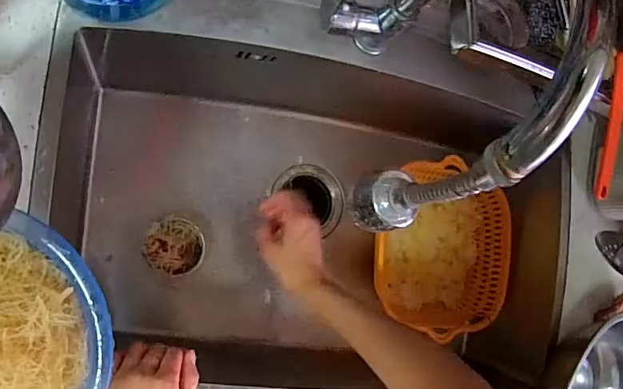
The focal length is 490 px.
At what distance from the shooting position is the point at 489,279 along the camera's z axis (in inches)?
29.00

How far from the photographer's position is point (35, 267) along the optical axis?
362 mm

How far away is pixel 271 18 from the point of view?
19.96 inches

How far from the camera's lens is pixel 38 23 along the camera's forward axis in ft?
1.416

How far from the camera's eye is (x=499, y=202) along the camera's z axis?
2.360ft

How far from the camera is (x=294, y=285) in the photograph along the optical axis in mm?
541

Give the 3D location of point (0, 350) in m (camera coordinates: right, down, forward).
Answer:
(-0.232, 0.117, 0.304)

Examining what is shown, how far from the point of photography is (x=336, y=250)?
78.6cm

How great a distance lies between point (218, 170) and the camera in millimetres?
672

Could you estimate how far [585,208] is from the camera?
2.146 feet
